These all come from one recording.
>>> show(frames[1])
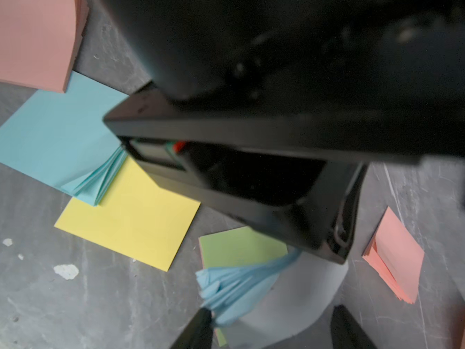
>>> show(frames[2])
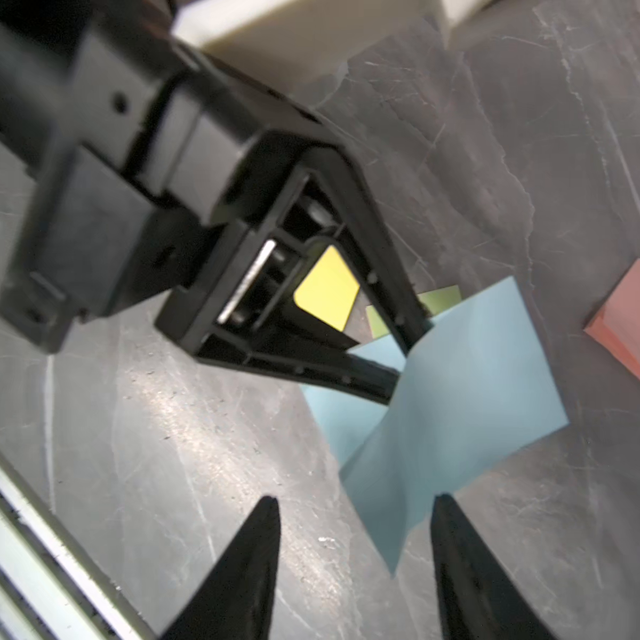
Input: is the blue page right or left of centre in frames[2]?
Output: Right.
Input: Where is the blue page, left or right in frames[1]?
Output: Left.
